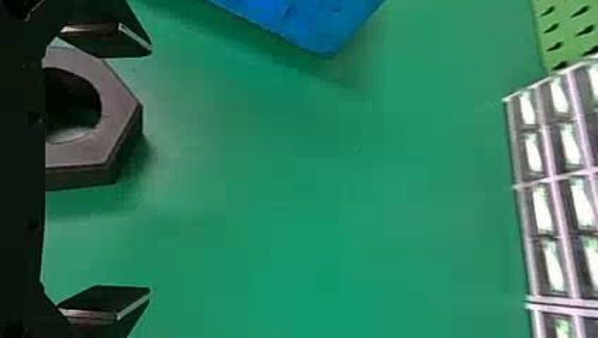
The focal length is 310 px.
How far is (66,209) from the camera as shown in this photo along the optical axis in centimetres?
22.1

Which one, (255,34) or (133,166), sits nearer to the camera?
(133,166)

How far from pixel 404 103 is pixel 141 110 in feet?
1.049

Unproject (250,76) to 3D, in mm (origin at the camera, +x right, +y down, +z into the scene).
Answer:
(-52, -99, 318)

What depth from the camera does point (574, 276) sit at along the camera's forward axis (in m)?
0.367

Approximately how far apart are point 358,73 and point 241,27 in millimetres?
153

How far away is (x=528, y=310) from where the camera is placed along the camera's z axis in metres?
0.398

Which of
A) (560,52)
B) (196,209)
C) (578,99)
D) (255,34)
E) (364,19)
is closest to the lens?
(196,209)

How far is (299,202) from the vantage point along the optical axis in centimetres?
30.3

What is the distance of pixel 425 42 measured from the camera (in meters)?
0.469

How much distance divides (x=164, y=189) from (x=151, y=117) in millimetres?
65

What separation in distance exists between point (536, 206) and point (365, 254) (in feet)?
0.946

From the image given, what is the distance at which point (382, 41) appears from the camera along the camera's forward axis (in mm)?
426

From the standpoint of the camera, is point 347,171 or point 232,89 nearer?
point 232,89

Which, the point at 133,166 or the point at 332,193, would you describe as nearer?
the point at 133,166

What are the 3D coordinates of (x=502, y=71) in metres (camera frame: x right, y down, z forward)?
(0.368, -0.184, 0.549)

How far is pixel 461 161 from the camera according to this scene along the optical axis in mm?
427

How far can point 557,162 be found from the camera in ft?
1.377

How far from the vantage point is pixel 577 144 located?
1.324ft

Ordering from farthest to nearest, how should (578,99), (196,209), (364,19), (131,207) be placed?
(578,99) → (364,19) → (196,209) → (131,207)

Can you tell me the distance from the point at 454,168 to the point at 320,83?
22.1cm

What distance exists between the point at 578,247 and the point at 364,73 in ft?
1.120

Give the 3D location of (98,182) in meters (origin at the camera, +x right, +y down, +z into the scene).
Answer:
(-0.145, 0.008, 0.216)
